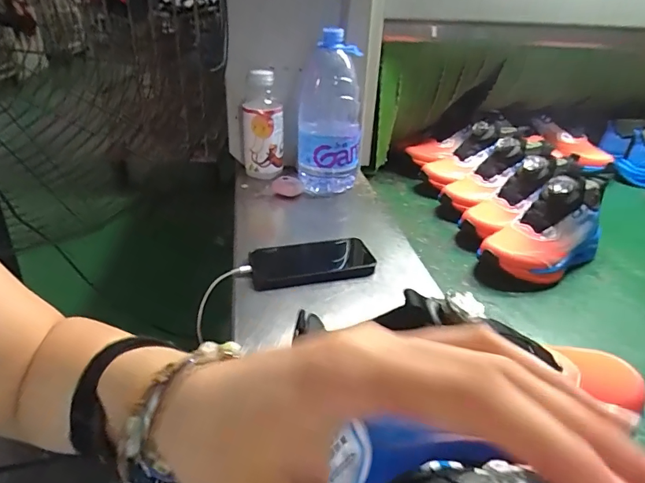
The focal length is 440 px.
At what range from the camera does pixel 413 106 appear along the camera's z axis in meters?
0.861

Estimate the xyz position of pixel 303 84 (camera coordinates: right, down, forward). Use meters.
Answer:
(-0.033, -0.264, 0.745)

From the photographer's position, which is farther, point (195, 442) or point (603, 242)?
point (603, 242)

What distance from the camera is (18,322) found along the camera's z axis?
0.857 feet

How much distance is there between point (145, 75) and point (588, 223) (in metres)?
2.292

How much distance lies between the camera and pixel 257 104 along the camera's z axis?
729mm

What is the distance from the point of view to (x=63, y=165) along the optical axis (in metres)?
0.783

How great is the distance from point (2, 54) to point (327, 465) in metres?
0.717

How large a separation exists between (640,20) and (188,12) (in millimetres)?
1811

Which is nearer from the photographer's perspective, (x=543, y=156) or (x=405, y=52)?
(x=543, y=156)

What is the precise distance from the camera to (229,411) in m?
0.141

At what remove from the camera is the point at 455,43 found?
2.693 ft

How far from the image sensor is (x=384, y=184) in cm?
86.5

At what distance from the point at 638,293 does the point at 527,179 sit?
0.211 m

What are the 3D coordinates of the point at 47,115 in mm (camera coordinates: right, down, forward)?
(-429, -196, 690)

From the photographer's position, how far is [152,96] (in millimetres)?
2380

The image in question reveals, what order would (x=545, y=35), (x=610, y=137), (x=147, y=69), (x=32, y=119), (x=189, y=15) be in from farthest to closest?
(x=147, y=69), (x=189, y=15), (x=610, y=137), (x=545, y=35), (x=32, y=119)

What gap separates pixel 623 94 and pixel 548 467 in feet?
3.408

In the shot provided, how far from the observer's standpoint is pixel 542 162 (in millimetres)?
667

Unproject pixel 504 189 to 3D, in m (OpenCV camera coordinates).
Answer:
(0.277, -0.080, 0.676)

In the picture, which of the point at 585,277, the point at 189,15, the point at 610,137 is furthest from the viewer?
the point at 189,15

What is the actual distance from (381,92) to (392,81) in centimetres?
2.9

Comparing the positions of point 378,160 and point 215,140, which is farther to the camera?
point 215,140
